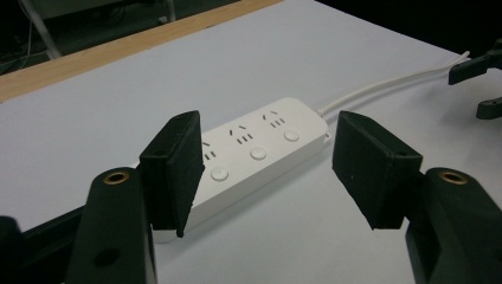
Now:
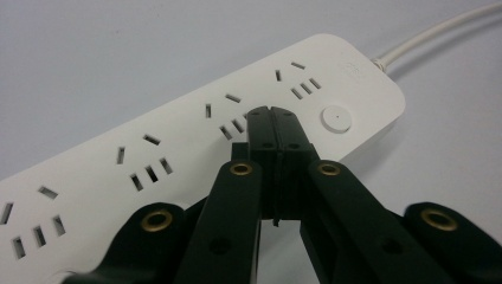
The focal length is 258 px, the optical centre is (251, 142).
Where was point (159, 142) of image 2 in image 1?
[209, 145]
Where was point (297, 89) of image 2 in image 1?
[273, 123]
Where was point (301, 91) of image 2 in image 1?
[275, 124]
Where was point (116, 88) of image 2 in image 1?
hidden
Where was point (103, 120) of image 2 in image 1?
hidden
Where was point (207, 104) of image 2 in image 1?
[230, 130]
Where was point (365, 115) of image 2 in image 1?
[306, 134]
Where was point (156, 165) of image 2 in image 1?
[209, 153]
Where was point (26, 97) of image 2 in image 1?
[135, 132]
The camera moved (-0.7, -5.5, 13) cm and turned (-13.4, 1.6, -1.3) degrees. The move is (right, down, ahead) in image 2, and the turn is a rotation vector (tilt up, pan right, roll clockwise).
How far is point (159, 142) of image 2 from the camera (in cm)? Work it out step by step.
In image 1: (209, 145)
Lens distortion: small
Corrected for the turn = (209, 145) rotated by (13.4, -1.6, 1.3) degrees = (201, 82)
Shift in y = 82 − 142 = -60 px
Pixels from centre = 82 − 142 = -60 px
Depth = (focal length × move down − pixels from centre × move ahead) / shift = (258 × (-5.5) − (-60) × 13) / (-60) = (-1419 − (-780)) / (-60) = -639 / (-60) = 10.7 cm
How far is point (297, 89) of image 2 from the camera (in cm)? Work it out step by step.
In image 1: (273, 123)
Lens distortion: small
Corrected for the turn = (273, 123) rotated by (13.4, -1.6, 1.3) degrees = (268, 61)
Shift in x = 268 − 297 = -29 px
Pixels from centre = 268 − 251 = 17 px
Depth = (focal length × move right − pixels from centre × move ahead) / shift = (258 × (-0.7) − 17 × 13) / (-29) = (-180.6 − 221) / (-29) = -401.6 / (-29) = 13.8 cm
